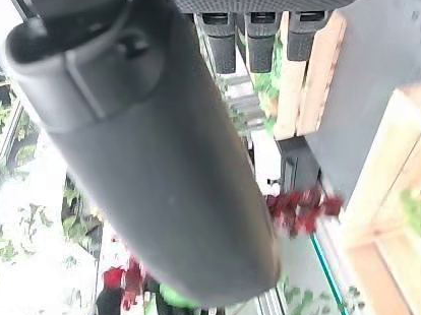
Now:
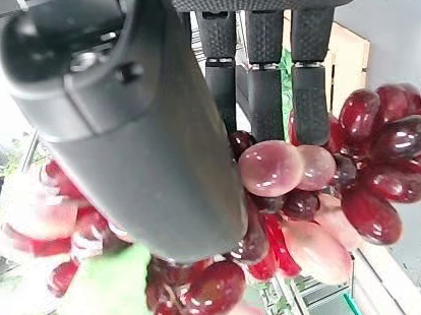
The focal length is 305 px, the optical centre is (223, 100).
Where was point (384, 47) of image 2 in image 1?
[359, 28]
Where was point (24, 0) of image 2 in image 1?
on the gripper
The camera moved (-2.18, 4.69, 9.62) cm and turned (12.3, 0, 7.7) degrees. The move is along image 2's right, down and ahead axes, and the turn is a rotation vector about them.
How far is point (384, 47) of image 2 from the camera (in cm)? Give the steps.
Same point in image 1: (359, 28)
Lens distortion: small
With the camera's turn undone = (359, 28) rotated by (-12.3, 0, -7.7) degrees = (348, 78)
Shift in x = 348 - 384 = -36 px
Pixels from centre = 348 - 223 = 125 px
Depth = (focal length * move right - pixels from centre * move ahead) / shift = (305 * (-2.18) - 125 * 9.62) / (-36) = (-664.9 - 1202.5) / (-36) = -1867.4 / (-36) = 51.9 cm
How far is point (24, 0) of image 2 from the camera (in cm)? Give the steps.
Same point in image 1: it moves with the camera, so can't triangulate
Depth by eye ~ 4.9 cm
